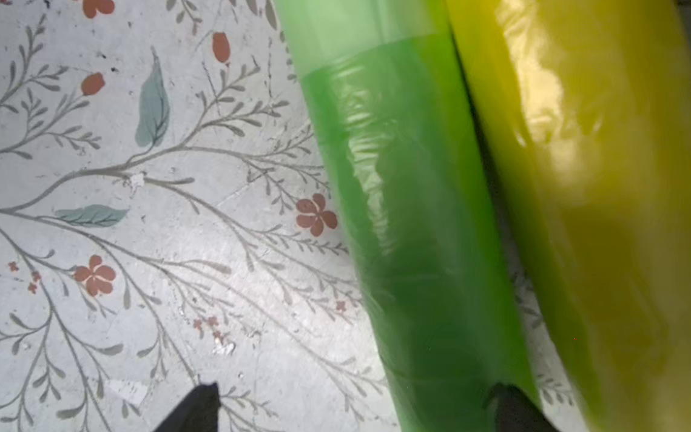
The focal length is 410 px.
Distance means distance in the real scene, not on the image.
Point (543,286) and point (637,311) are 2 centimeters apart.
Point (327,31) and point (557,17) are 5 centimeters apart.
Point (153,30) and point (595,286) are 15 centimeters apart.
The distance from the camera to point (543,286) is 11 centimeters.
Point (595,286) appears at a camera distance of 10 centimeters.
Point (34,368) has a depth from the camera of 17 centimeters.
